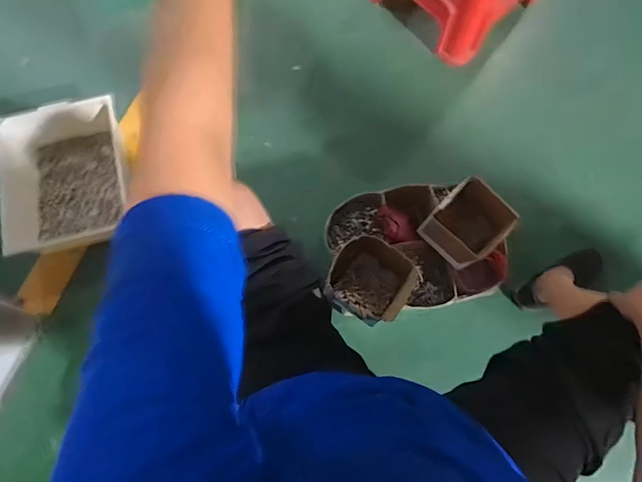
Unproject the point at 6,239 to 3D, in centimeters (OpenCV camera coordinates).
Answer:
(-71.9, -0.3, 95.2)

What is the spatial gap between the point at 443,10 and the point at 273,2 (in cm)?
58.9

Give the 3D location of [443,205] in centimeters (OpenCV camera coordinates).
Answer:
(24.8, -7.2, 84.2)

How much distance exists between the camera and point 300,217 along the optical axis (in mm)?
984

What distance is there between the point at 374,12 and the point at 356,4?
2.61 inches

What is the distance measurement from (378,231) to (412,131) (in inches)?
23.75

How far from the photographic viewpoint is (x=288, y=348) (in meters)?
0.675

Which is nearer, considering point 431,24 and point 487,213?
point 487,213

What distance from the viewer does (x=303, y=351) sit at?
2.192 feet

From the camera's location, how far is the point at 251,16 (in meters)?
1.402

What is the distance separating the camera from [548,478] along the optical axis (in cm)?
53.3

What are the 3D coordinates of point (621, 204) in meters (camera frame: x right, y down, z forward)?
(0.805, -0.098, 1.113)

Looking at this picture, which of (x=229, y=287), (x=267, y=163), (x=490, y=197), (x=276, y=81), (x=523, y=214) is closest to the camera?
(x=229, y=287)

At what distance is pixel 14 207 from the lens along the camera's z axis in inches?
38.80

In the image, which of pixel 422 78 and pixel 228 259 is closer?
pixel 228 259

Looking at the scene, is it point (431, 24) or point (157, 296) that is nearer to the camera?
point (157, 296)

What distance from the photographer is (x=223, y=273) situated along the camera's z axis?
0.772 ft

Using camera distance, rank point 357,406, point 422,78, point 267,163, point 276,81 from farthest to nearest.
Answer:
point 276,81
point 422,78
point 267,163
point 357,406

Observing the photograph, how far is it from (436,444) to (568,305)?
1.791 ft

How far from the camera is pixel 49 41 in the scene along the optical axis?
1253 millimetres

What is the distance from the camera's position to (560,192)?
1231 millimetres

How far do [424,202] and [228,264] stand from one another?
812mm

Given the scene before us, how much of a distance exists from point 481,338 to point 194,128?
2.590ft
